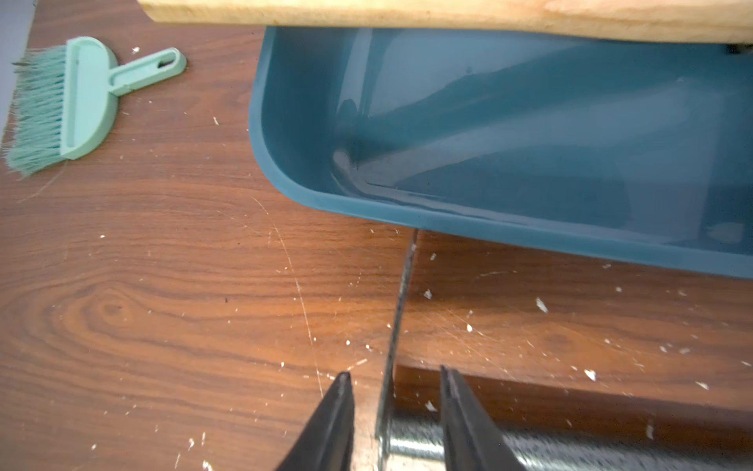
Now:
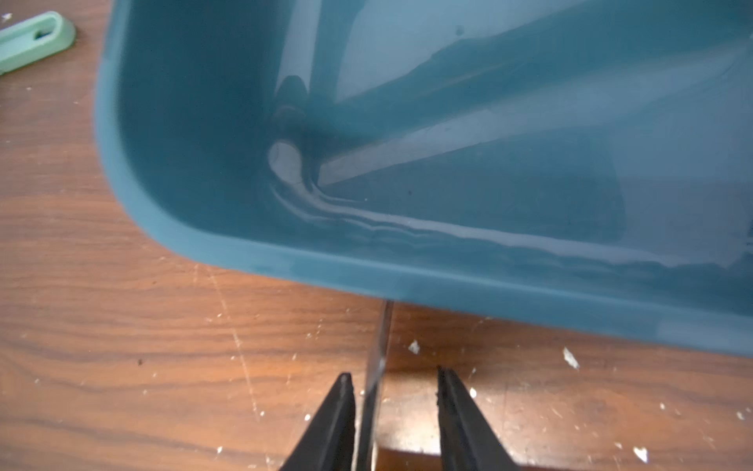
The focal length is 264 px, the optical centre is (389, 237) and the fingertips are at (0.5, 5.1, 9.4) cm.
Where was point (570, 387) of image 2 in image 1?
[540, 326]
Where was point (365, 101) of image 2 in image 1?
[395, 116]
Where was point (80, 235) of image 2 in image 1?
[184, 208]
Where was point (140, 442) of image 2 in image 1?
[224, 357]
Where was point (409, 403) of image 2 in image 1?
[422, 333]
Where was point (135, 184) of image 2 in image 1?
[268, 153]
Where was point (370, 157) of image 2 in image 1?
[400, 158]
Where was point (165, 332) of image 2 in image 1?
[246, 279]
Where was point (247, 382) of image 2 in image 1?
[304, 317]
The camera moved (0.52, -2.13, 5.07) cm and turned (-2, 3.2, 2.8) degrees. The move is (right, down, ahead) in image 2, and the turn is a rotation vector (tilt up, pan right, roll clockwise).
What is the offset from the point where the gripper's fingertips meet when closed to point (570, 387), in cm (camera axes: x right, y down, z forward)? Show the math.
In image 1: (540, 326)
Lens distortion: small
Without the rotation = (540, 326) rotated by (2, -3.2, -2.8) degrees = (523, 307)
Disparity in y = 307 − 387 = -80 px
Pixels from centre = 307 − 237 = 70 px
Depth = (focal length × move down − pixels from centre × move ahead) / disparity = (264 × (-2.13) − 70 × 5.07) / (-80) = (-562.32 − 354.9) / (-80) = -917.22 / (-80) = 11.5 cm
Right of the camera ≈ 7.9 cm
Down from the camera ≈ 6.1 cm
From the fingertips = (right, down, depth) − fingertips = (7.9, 6.1, 11.5) − (0.5, 5.1, 9.4) = (7.4, 1.0, 2.1) cm
Would closing now pinch that exact spot? no
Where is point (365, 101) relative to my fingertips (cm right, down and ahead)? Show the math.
In image 1: (395, 116)
Lens distortion: small
Without the rotation = (395, 116) rotated by (2, -3.2, -2.8) degrees = (374, 105)
Disparity in x = 374 − 365 = 9 px, too small to triangulate
Depth ≈ 14.3 cm
Right of the camera ≈ -1.3 cm
Down from the camera ≈ -6.9 cm
From the fingertips = (right, down, depth) − fingertips = (-1.3, -6.9, 14.3) − (0.5, 5.1, 9.4) = (-1.8, -12.0, 4.9) cm
Would closing now pinch that exact spot? no
